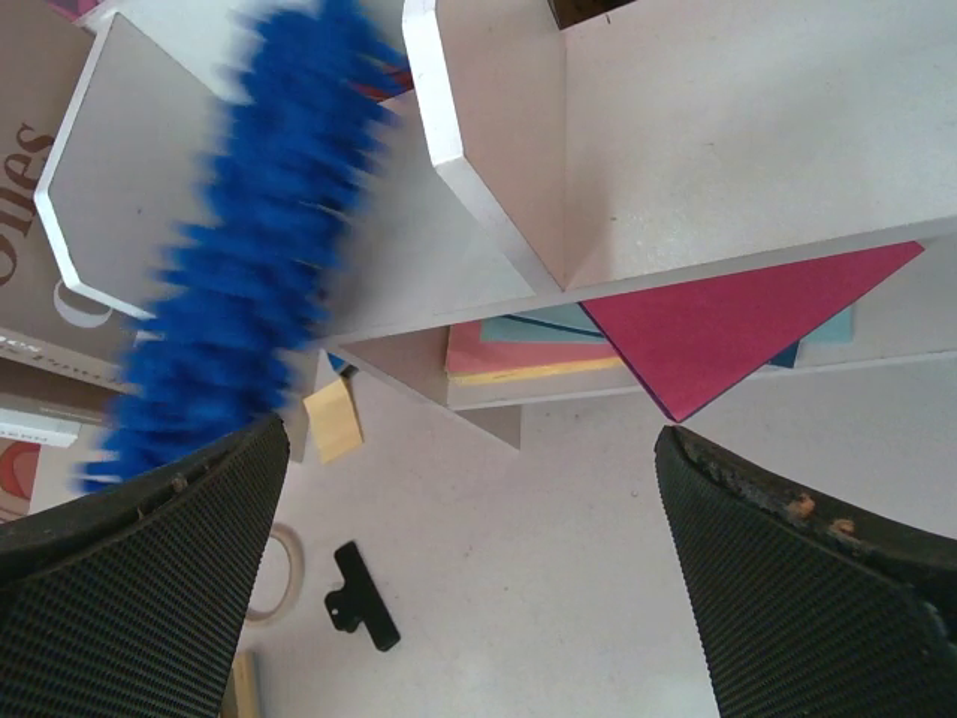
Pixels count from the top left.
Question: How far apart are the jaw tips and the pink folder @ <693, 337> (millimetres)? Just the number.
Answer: 216

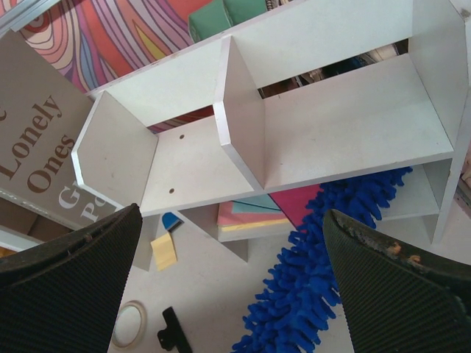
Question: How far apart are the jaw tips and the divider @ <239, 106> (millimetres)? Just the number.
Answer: 180

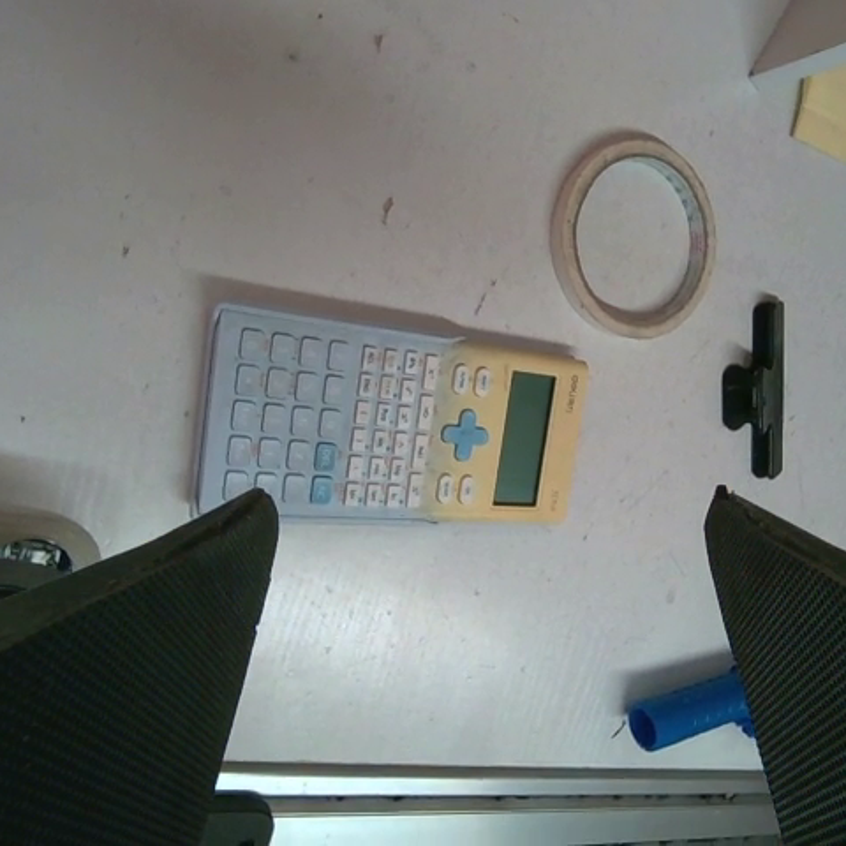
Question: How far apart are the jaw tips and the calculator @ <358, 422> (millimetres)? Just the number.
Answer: 131

